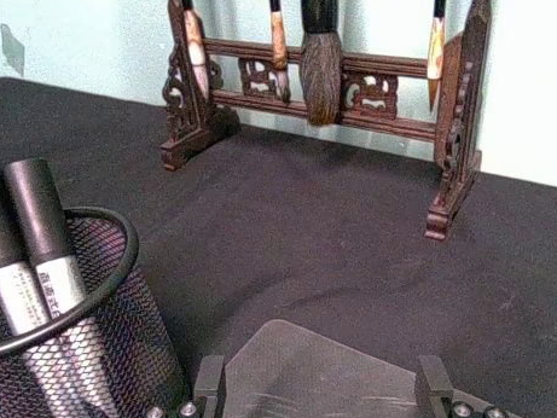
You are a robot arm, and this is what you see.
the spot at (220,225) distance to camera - 14.5 inches.
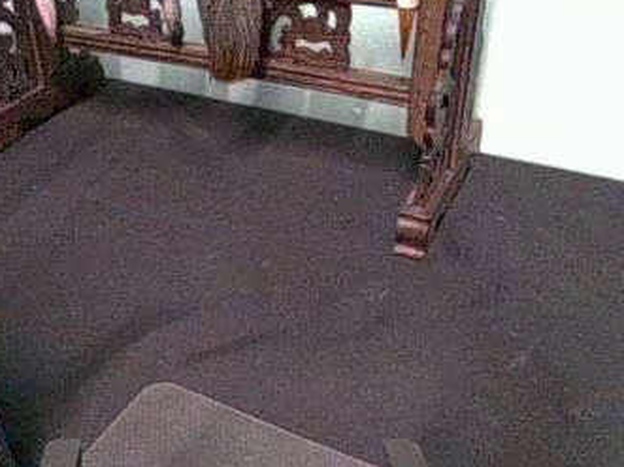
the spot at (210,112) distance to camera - 17.9 inches.
